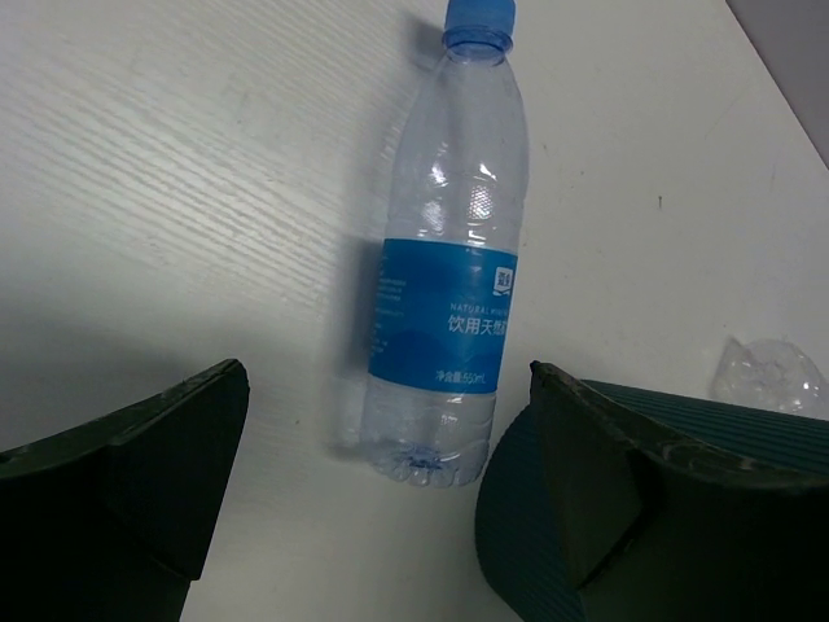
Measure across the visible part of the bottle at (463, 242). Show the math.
Real span ≈ 5.9 cm
Opposite edges: (386, 232), (517, 249)
Apparent span = √((517 − 386)² + (249 − 232)²) = 132 px
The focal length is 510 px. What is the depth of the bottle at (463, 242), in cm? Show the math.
Depth = focal length × real span / apparent span = 510 × 5.9 / 132 = 22.8 cm
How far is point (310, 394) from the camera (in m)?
0.249
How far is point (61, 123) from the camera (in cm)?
18.5
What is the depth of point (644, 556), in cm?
7.7
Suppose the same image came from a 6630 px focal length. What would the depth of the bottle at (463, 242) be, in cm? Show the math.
Depth = focal length × real span / apparent span = 6630 × 5.9 / 132 = 296.3 cm
